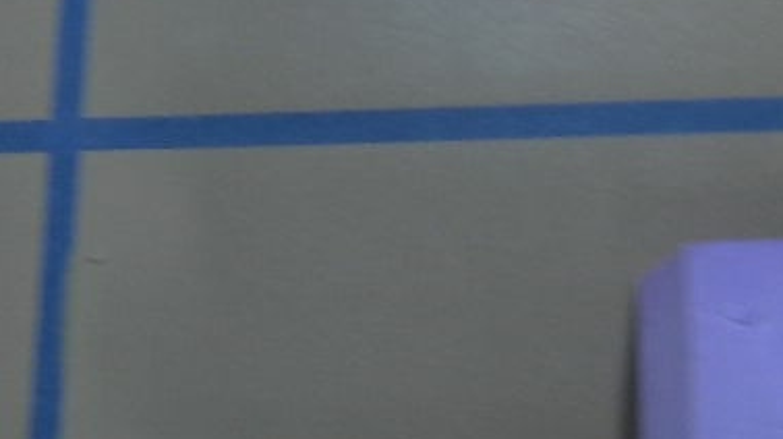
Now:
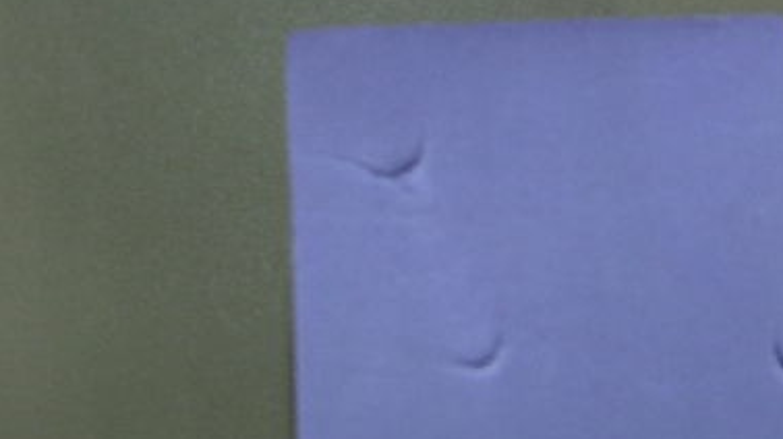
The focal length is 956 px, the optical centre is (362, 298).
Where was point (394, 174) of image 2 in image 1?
[748, 323]
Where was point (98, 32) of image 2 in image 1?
[495, 204]
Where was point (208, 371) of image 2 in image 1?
[566, 423]
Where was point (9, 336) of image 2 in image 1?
[438, 397]
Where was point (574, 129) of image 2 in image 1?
out of view
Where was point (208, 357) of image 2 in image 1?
[566, 414]
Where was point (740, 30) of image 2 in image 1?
out of view
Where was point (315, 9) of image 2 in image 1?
[637, 190]
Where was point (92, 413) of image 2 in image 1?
out of view
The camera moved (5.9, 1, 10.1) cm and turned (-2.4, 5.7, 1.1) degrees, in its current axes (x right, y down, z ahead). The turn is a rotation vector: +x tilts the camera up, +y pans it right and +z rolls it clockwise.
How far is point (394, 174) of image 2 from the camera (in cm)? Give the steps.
In image 1: (748, 323)
Lens distortion: small
With the camera's turn undone = (748, 323) rotated by (2.4, -5.7, -1.1) degrees = (641, 276)
Disparity in x = 641 − 394 = 247 px
Pixels from centre = 641 − 362 = 279 px
Depth = (focal length × move right − pixels from centre × move ahead) ÷ disparity = (956 × 5.9 − 279 × 10.1) ÷ 247 = (5640.4 − 2817.9) ÷ 247 = 2822.5 ÷ 247 = 11.4 cm
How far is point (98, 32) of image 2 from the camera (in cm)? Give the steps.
In image 1: (495, 204)
Lens distortion: small
With the camera's turn undone = (495, 204) rotated by (2.4, -5.7, -1.1) degrees = (397, 163)
Disparity in x = 397 − 98 = 299 px
Pixels from centre = 397 − 362 = 35 px
Depth = (focal length × move right − pixels from centre × move ahead) ÷ disparity = (956 × 5.9 − 35 × 10.1) ÷ 299 = (5640.4 − 353.5) ÷ 299 = 5286.9 ÷ 299 = 17.7 cm
